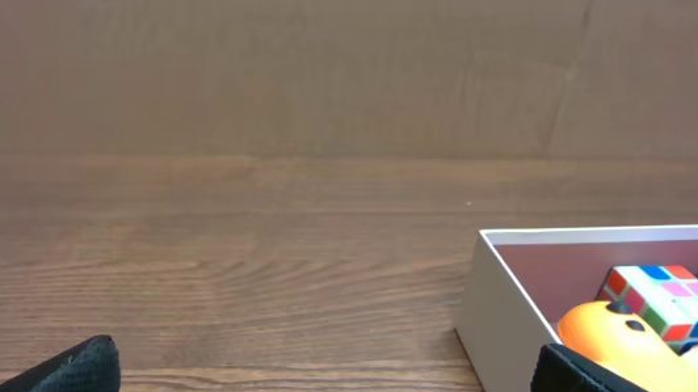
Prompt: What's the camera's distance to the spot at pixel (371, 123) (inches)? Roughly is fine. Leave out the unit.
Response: 24

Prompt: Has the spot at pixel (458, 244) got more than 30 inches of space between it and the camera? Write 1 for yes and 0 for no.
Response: 0

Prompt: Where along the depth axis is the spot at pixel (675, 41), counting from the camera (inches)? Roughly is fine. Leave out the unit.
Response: 23

